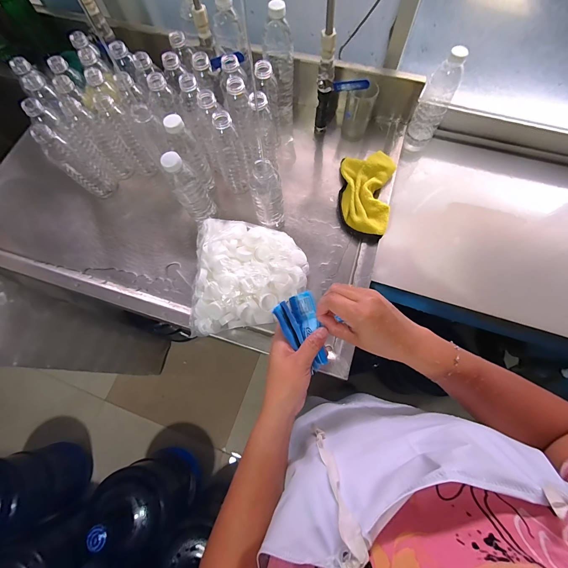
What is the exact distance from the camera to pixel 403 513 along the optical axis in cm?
21.6

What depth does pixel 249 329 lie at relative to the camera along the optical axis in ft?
1.773

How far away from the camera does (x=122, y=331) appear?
1.072m

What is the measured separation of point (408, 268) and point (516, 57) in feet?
1.419

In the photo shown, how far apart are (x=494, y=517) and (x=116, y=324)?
1.135 m

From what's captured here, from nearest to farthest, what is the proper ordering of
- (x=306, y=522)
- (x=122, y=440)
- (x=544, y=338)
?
(x=306, y=522)
(x=544, y=338)
(x=122, y=440)

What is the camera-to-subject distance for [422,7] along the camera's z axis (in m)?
0.520

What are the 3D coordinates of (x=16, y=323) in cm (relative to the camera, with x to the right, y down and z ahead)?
(-61.9, 9.2, 66.4)

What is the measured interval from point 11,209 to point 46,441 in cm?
116.7

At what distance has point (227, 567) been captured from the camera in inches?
11.84

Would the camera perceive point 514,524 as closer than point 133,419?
Yes

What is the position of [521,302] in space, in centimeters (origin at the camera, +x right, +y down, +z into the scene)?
(48.3, 3.8, 58.3)

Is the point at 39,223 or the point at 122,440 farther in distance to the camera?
the point at 122,440

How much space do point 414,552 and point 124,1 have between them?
1148 mm

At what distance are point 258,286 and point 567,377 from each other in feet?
4.131

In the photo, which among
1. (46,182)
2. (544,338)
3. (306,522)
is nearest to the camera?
(306,522)

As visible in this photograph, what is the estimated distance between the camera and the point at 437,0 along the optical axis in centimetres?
50.4

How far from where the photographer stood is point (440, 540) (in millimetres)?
194

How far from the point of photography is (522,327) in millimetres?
578

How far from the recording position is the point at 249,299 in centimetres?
47.9

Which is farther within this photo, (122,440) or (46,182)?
(122,440)

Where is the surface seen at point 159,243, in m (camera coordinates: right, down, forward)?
(-0.266, -0.086, 0.612)

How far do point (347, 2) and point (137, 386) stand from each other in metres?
1.533
